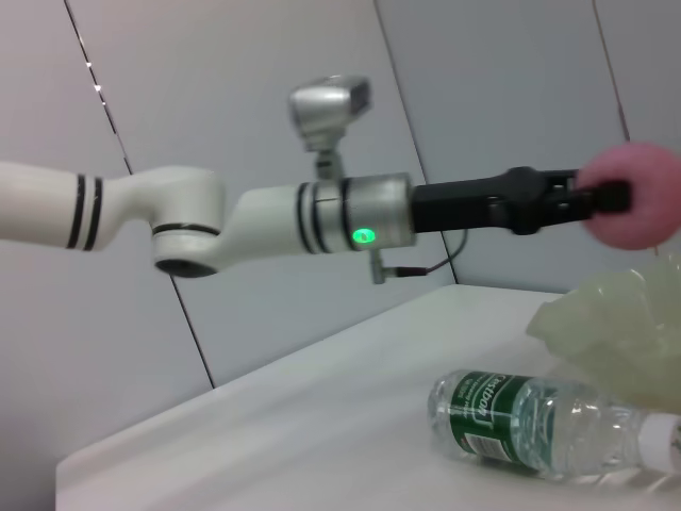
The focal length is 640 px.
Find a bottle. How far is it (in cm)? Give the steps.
Position in the image: (559, 428)
Edge pixels: (550, 476), (560, 380)
Size in pixels = √((560 - 550)² + (476 - 380)²) = 97 px
Actual size ≈ 6.0 cm
Depth = focal length · actual size / size in pixels = 640 · 6.0 / 97 = 39.6 cm
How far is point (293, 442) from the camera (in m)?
0.606
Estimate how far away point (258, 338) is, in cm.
88.1
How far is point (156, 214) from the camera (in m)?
0.517
